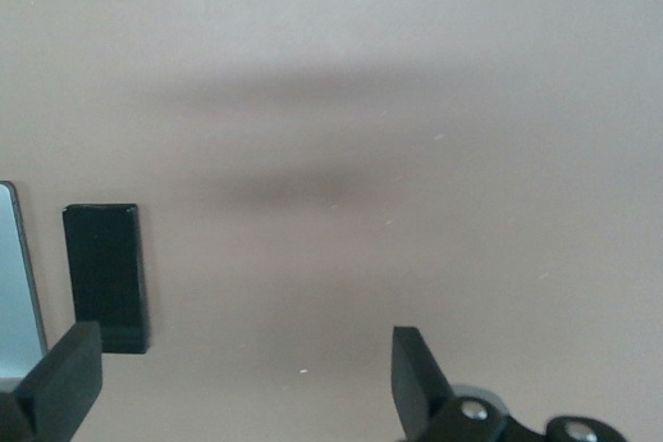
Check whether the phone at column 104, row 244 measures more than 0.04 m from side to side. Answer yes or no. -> Yes.
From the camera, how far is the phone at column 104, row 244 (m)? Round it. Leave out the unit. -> 0.48
